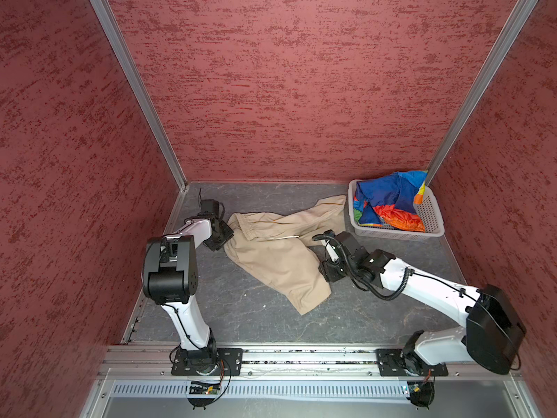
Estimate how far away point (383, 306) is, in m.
0.872
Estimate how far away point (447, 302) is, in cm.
47.6
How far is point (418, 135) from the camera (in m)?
1.072
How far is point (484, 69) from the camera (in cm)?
85.7
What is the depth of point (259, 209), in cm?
113.7
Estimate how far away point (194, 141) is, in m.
1.094
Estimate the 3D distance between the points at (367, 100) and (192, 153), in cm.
77.7
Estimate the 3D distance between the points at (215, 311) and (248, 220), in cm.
36.2
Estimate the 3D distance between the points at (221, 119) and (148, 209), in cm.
46.0
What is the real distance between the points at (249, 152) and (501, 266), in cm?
102.4
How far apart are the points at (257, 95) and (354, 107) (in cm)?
36.9
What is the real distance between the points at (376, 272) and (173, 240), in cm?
46.4
